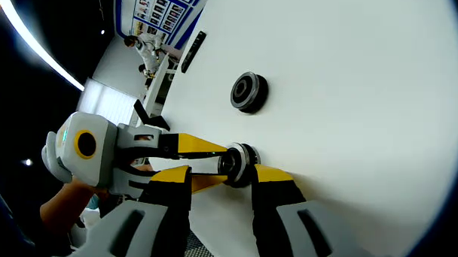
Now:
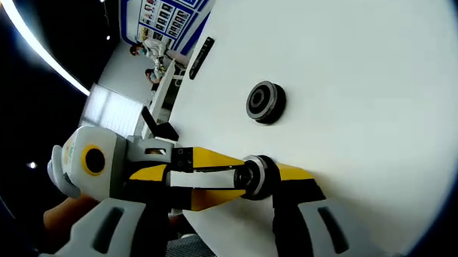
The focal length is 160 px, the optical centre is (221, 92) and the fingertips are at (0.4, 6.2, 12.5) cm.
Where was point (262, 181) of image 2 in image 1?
[243, 168]
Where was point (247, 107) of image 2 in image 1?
[231, 97]
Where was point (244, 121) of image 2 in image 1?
[228, 110]
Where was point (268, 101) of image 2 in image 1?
[250, 90]
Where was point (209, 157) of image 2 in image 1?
[194, 143]
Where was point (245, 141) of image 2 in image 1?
[229, 129]
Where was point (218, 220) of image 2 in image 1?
[203, 205]
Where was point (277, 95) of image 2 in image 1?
[259, 86]
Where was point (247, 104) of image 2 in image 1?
[231, 94]
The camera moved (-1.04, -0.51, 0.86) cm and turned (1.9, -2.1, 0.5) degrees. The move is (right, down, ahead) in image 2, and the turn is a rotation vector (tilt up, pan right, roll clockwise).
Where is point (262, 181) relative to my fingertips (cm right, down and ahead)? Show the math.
Match in image 1: (243, 168)
Lens distortion: too large to triangulate
Estimated depth ≈ 11.0 cm
Right of the camera ≈ 3.2 cm
Down from the camera ≈ 7.1 cm
Offset = (right, down, depth) - fingertips = (3.2, 7.1, 11.0) - (0.4, 6.2, 12.5) = (2.8, 0.9, -1.5) cm
Would the fingertips close on that exact spot? maybe
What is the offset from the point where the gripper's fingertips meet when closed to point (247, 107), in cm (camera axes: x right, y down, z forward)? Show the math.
Match in image 1: (231, 97)
Lens distortion: small
Without the rotation = (231, 97) rotated by (-1.9, 2.1, -0.5) degrees = (237, 102)
Disparity in x = 237 - 247 = -10 px
Pixels from centre = 237 - 221 = 16 px
Depth = (focal length · move right - pixels from centre · move ahead) / disparity = (160 · (-1.04) - 16 · 0.86) / (-10) = (-166.4 - 13.76) / (-10) = -180.16 / (-10) = 18.0 cm
Right of the camera = (x - centre x) · depth / focal length = (247 - 221) · 18.0 / 160 = 2.9 cm
Down from the camera = (y - centre y) · depth / focal length = (107 - 92) · 18.0 / 160 = 1.7 cm
Offset = (right, down, depth) - fingertips = (2.9, 1.7, 18.0) - (0.4, 6.2, 12.5) = (2.5, -4.5, 5.5) cm
Would the fingertips close on that exact spot? no
